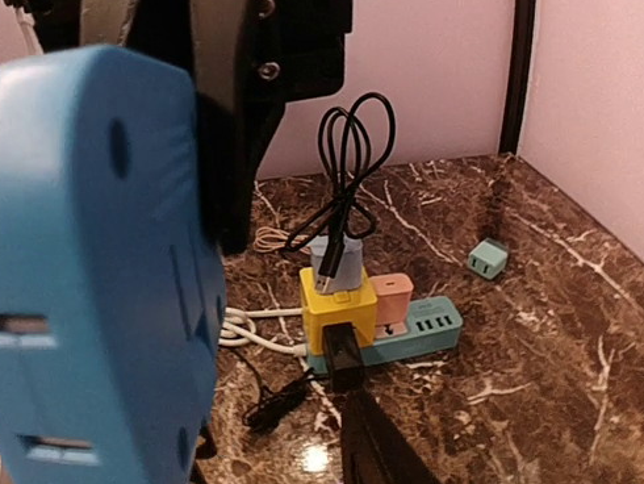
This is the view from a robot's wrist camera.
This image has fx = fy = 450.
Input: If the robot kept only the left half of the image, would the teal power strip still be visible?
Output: no
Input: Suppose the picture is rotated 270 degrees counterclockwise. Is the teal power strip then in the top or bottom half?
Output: bottom
